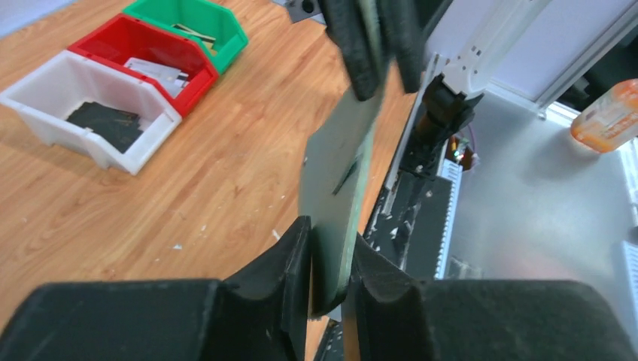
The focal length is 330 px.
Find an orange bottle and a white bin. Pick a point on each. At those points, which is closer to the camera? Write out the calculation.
Orange bottle: pixel (606, 124), depth ≈ 69.2 cm
White bin: pixel (71, 80), depth ≈ 48.6 cm
Comparison: 48.6 < 69.2
Closer: white bin
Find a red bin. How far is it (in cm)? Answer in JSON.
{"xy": [125, 39], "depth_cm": 55.4}
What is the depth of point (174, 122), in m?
0.502
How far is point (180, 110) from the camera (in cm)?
51.2
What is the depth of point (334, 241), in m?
0.112
